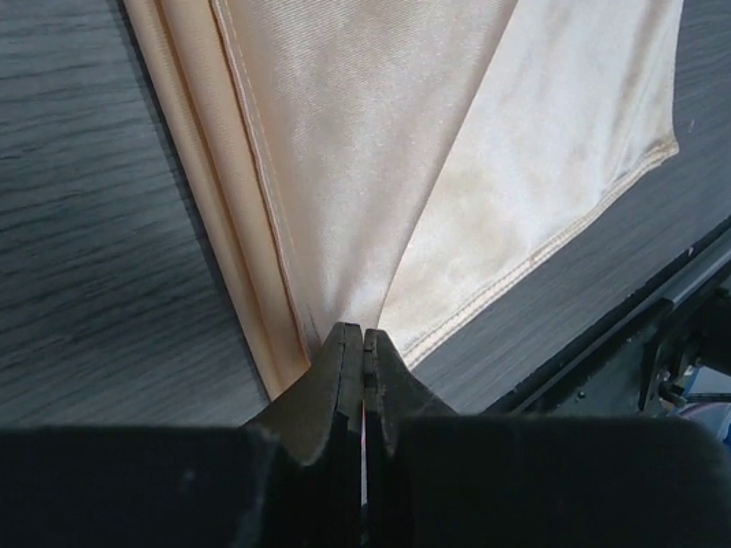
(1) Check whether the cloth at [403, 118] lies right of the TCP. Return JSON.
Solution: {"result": true}
